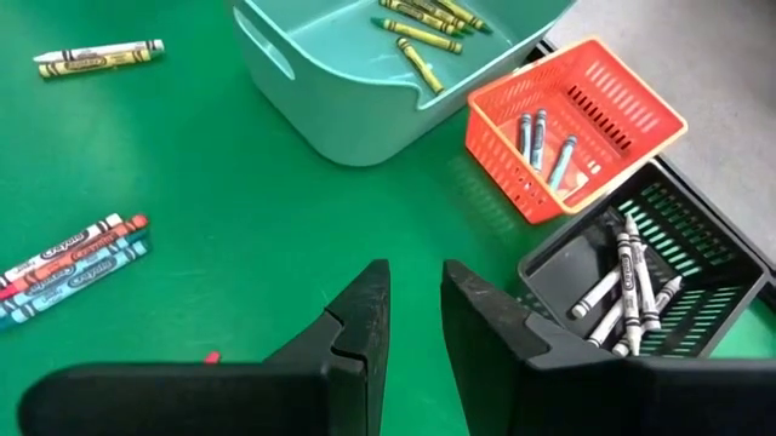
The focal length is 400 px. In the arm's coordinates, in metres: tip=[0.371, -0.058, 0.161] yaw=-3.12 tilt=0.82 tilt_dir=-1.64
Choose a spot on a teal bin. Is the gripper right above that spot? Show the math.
Teal bin: at (337, 79)
Where the gripper would land: (377, 354)
Gap right in the picture: about -0.031 m
Gap up in the picture: about 0.118 m
Picture right, in the arm's axes = (cos(yaw), sin(yaw)) = (cos(-3.12), sin(-3.12)) = (-1.000, -0.022)
Picture up, in the arm's axes = (-sin(yaw), cos(yaw)) = (0.022, -1.000)
Move = gap right * picture right + gap up * picture up = -0.031 * (-1.000, -0.022) + 0.118 * (0.022, -1.000) = (0.034, -0.117) m
Goal = tip + move = (0.371, -0.058) + (0.034, -0.117) = (0.405, -0.175) m
Length of the move = sqrt(0.034^2 + (-0.117)^2) = 0.122 m
Lined up (within 0.02 m)? 0.122 >= 0.02, so no
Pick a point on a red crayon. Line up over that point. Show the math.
Red crayon: at (130, 225)
Where the gripper would land: (377, 354)
Gap right in the picture: about -0.169 m
Gap up in the picture: about 0.077 m
Picture right, in the arm's axes = (cos(yaw), sin(yaw)) = (cos(-3.12), sin(-3.12)) = (-1.000, -0.022)
Picture up, in the arm's axes = (-sin(yaw), cos(yaw)) = (0.022, -1.000)
Move = gap right * picture right + gap up * picture up = -0.169 * (-1.000, -0.022) + 0.077 * (0.022, -1.000) = (0.171, -0.073) m
Goal = tip + move = (0.371, -0.058) + (0.171, -0.073) = (0.542, -0.131) m
Length of the move = sqrt(0.171^2 + (-0.073)^2) = 0.186 m
Lined up before moving (within 0.02 m)? 0.186 >= 0.02, so no
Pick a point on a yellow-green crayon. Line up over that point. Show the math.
Yellow-green crayon: at (389, 24)
Where the gripper would land: (377, 354)
Gap right in the picture: about 0.006 m
Gap up in the picture: about 0.295 m
Picture right, in the arm's axes = (cos(yaw), sin(yaw)) = (cos(-3.12), sin(-3.12)) = (-1.000, -0.022)
Picture up, in the arm's axes = (-sin(yaw), cos(yaw)) = (0.022, -1.000)
Move = gap right * picture right + gap up * picture up = 0.006 * (-1.000, -0.022) + 0.295 * (0.022, -1.000) = (0.000, -0.295) m
Goal = tip + move = (0.371, -0.058) + (0.000, -0.295) = (0.371, -0.353) m
Length of the move = sqrt(0.000^2 + (-0.295)^2) = 0.295 m
Lined up before moving (within 0.02 m)? 0.295 >= 0.02, so no
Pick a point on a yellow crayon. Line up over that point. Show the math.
Yellow crayon: at (98, 62)
Where the gripper would land: (377, 354)
Gap right in the picture: about -0.230 m
Gap up in the picture: about 0.216 m
Picture right, in the arm's axes = (cos(yaw), sin(yaw)) = (cos(-3.12), sin(-3.12)) = (-1.000, -0.022)
Picture up, in the arm's axes = (-sin(yaw), cos(yaw)) = (0.022, -1.000)
Move = gap right * picture right + gap up * picture up = -0.230 * (-1.000, -0.022) + 0.216 * (0.022, -1.000) = (0.235, -0.211) m
Goal = tip + move = (0.371, -0.058) + (0.235, -0.211) = (0.606, -0.269) m
Length of the move = sqrt(0.235^2 + (-0.211)^2) = 0.316 m
Lined up before moving (within 0.02 m)? 0.316 >= 0.02, so no
